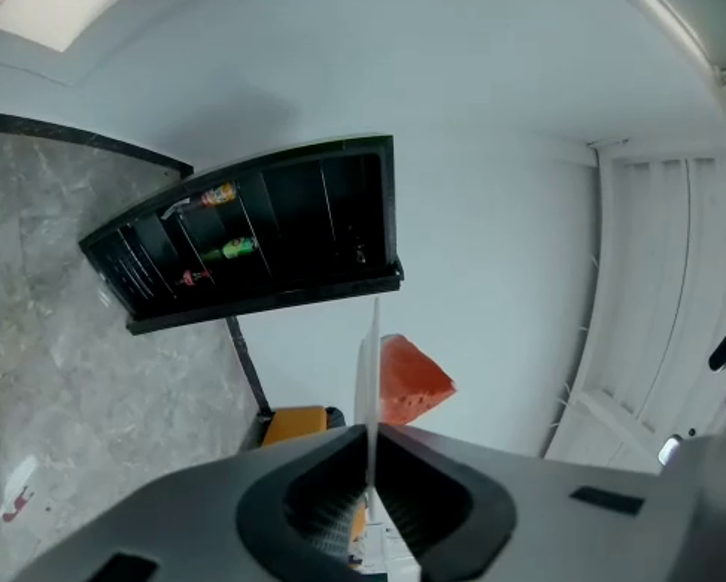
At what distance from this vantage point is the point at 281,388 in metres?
1.38

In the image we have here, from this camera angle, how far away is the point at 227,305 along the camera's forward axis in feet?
2.11

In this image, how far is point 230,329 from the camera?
1.27m

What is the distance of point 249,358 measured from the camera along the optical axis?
131.6 centimetres

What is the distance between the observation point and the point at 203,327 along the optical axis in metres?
1.06

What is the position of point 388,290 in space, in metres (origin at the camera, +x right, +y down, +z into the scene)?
(0.074, -0.003, 0.653)

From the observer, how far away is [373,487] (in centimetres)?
8.7

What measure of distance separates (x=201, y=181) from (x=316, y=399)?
1374 mm

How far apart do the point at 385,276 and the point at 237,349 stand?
1.16 meters

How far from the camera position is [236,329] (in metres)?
1.27

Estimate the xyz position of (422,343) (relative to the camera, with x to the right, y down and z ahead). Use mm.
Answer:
(366, 322, 1321)

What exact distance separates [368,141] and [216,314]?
2.151ft

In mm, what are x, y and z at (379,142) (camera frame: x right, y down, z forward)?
(34, -334, 465)

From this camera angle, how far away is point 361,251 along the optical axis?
70.0cm

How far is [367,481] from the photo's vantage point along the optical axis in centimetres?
8.8
